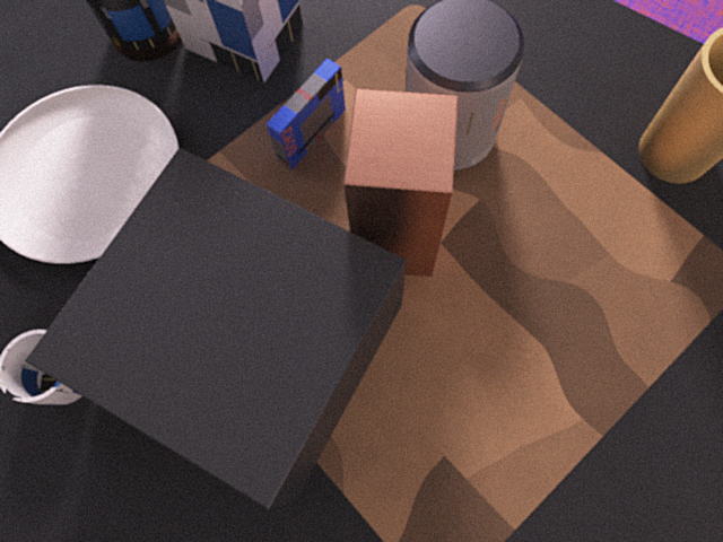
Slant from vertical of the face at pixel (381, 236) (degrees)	0
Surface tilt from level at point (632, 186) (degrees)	0
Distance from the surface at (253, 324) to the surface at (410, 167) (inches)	4.8
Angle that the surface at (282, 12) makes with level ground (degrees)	90
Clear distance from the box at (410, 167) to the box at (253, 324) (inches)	0.3
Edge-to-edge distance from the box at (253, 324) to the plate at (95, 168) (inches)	1.3
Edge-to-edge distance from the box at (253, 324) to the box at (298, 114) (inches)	2.2
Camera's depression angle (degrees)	71
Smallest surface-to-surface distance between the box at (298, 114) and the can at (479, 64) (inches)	2.0
